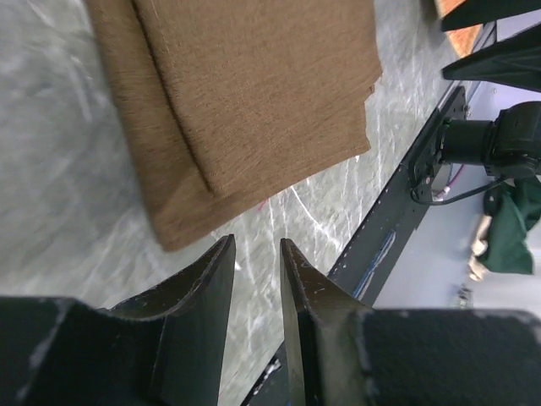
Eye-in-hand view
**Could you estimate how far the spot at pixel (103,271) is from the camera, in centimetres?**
About 18.0 centimetres.

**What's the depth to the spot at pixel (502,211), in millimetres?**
About 764 millimetres.

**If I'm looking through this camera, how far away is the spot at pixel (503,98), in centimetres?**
About 67.2 centimetres.

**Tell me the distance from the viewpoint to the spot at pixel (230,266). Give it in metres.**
About 0.133 metres.

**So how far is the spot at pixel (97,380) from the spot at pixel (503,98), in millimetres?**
About 841 millimetres.

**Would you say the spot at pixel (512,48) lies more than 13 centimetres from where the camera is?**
Yes.

